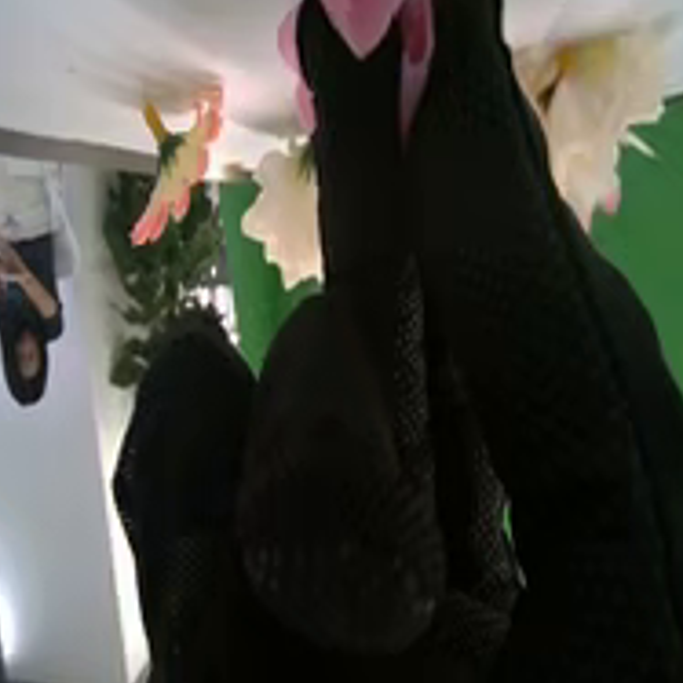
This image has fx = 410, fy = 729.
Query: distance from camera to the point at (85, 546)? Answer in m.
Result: 2.75
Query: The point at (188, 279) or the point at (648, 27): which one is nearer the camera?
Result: point at (648, 27)
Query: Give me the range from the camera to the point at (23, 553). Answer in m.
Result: 2.83
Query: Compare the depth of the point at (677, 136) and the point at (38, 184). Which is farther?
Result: point at (38, 184)
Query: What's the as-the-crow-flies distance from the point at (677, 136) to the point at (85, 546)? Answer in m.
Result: 3.27
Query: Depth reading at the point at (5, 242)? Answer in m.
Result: 2.11
